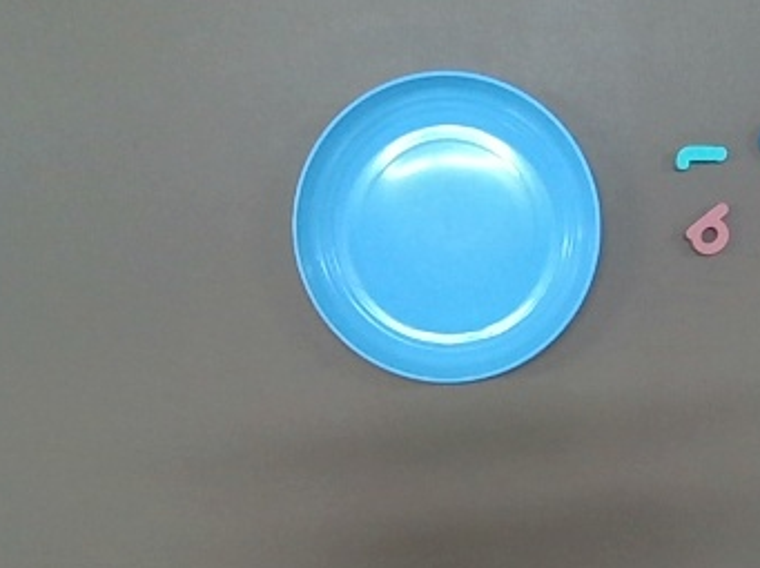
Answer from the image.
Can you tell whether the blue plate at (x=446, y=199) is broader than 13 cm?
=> Yes.
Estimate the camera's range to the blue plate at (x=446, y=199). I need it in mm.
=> Approximately 569 mm.
